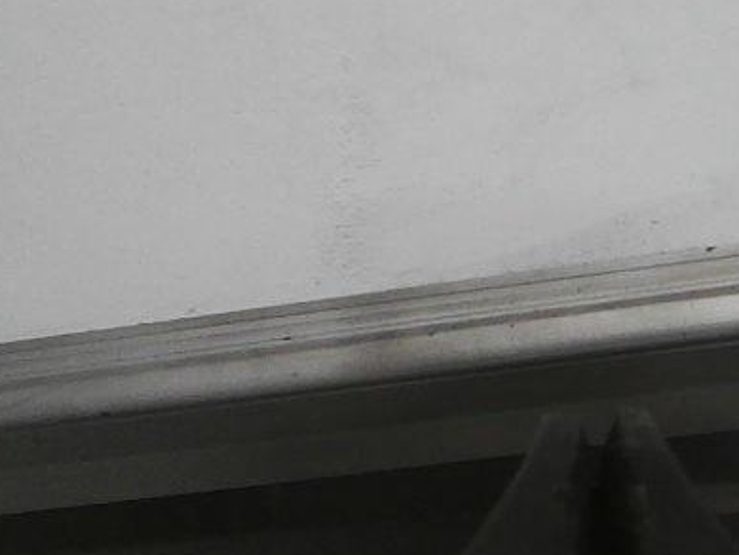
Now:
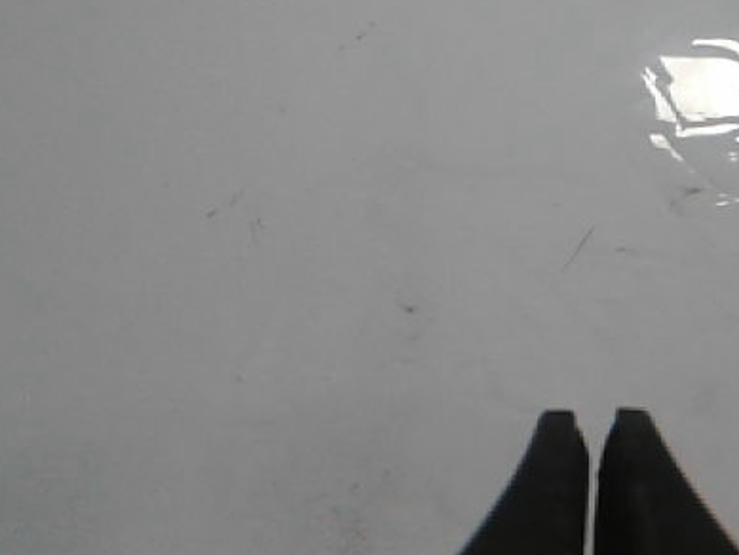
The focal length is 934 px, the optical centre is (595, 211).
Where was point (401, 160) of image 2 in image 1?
out of view
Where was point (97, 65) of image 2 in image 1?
out of view
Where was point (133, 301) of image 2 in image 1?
out of view
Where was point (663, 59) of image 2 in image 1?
out of view
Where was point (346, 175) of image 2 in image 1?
out of view
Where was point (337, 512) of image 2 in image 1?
[331, 91]
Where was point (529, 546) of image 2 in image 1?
on the gripper
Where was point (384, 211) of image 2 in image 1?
out of view
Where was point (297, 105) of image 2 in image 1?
out of view
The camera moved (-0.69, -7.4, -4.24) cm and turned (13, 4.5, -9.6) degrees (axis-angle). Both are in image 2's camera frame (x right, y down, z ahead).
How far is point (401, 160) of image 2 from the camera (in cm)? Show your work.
In image 1: out of view, so can't triangulate
Depth by eye ≈ 29.7 cm
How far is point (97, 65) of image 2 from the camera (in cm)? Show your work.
In image 1: out of view, so can't triangulate
Depth by eye ≈ 30.7 cm
